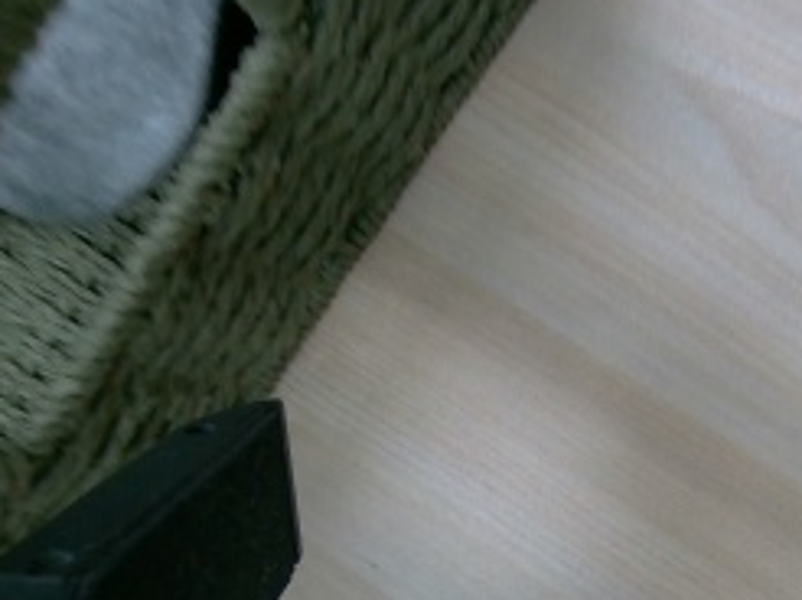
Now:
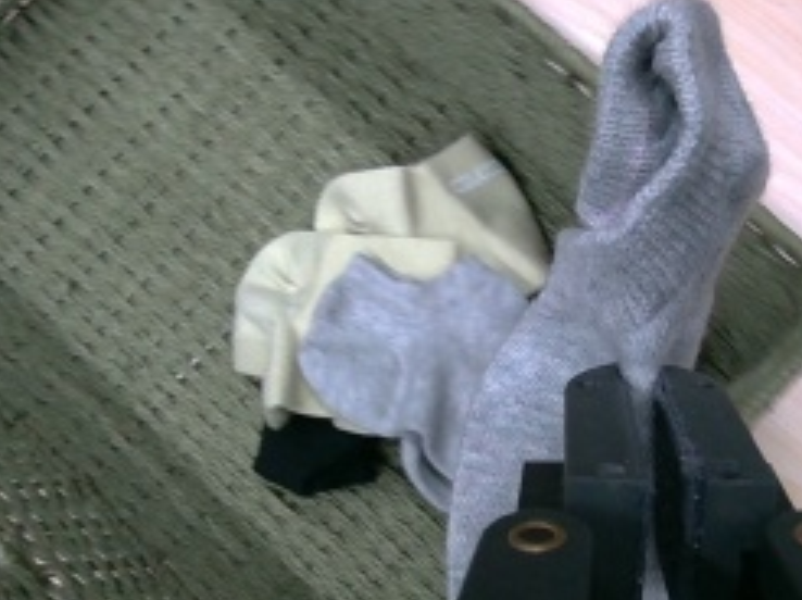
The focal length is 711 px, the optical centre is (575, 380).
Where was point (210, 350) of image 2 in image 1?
out of view
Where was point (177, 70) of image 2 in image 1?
out of view
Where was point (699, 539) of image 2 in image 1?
on the gripper
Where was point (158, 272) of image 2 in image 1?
out of view
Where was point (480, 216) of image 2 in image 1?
out of view
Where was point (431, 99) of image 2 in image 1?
out of view
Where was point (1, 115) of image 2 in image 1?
out of view
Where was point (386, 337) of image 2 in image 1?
out of view
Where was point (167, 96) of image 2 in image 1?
out of view
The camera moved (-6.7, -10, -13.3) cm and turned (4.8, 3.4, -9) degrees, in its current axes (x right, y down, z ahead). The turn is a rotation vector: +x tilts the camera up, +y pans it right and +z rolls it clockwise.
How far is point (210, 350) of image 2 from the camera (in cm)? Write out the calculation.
Match in image 1: out of view, so can't triangulate
Estimated depth ≈ 32.8 cm
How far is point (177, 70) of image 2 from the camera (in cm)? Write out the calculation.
Match in image 1: out of view, so can't triangulate
Estimated depth ≈ 34.1 cm
